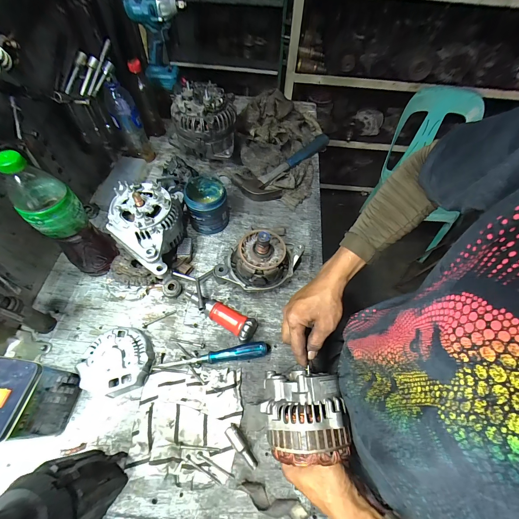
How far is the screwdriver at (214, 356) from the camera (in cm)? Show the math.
Edges: (154, 368), (270, 345)
Actual span across the line of sight ≈ 21.3 cm
Span in the image = √((270 − 154)² + (368 − 345)²) = 118 px
Focal length ≈ 260 px
Depth = focal length × actual span / span in the image = 260 × 21.3 / 118 = 46.9 cm
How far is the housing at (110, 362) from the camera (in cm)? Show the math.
Edges: (75, 365), (152, 365)
Actual span across the line of sight ≈ 13.3 cm
Span in the image = 152 − 75 = 77 px
Depth = focal length × actual span / span in the image = 260 × 13.3 / 77 = 44.9 cm
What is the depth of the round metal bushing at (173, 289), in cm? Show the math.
Edges: (162, 288), (182, 288)
Actual span across the line of sight ≈ 4.1 cm
Span in the image = 182 − 162 = 20 px
Depth = focal length × actual span / span in the image = 260 × 4.1 / 20 = 53.3 cm
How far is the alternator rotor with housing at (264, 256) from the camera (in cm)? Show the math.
Edges: (233, 249), (291, 277)
Actual span across the line of sight ≈ 12.6 cm
Span in the image = √((291 − 233)² + (277 − 249)²) = 64 px
Depth = focal length × actual span / span in the image = 260 × 12.6 / 64 = 51.2 cm
